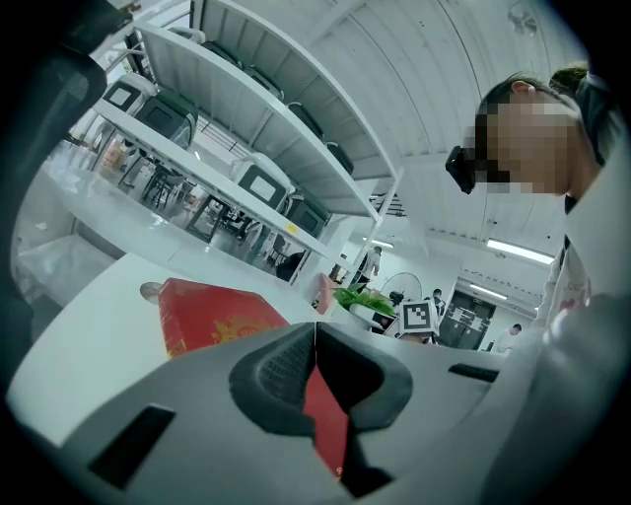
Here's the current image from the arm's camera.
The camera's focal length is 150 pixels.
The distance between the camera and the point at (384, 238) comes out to 5.01 metres.
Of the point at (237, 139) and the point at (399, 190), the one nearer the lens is the point at (237, 139).
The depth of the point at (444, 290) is 3.31 metres.
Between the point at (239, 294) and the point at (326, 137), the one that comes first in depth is the point at (239, 294).
